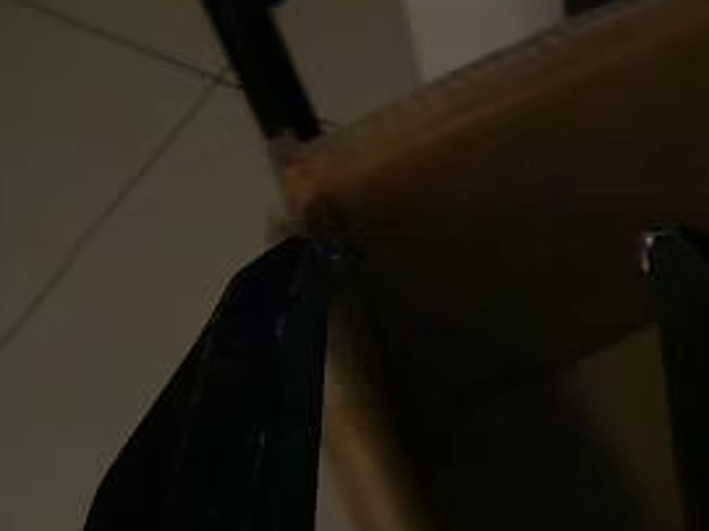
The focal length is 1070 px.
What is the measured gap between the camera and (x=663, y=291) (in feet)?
0.352

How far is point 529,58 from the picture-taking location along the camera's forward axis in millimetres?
283

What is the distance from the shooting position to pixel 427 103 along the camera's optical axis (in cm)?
28.5

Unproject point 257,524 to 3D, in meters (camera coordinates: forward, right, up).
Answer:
(0.074, -0.006, -0.017)

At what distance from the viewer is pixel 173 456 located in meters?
0.077

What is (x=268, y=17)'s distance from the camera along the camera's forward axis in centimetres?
35.2

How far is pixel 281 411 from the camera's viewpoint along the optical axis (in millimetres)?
81

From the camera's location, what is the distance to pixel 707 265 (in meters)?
0.095

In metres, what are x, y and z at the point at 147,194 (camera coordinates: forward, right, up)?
(1.041, -0.196, 0.069)

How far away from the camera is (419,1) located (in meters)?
0.787

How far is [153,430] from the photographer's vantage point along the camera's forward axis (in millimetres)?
81
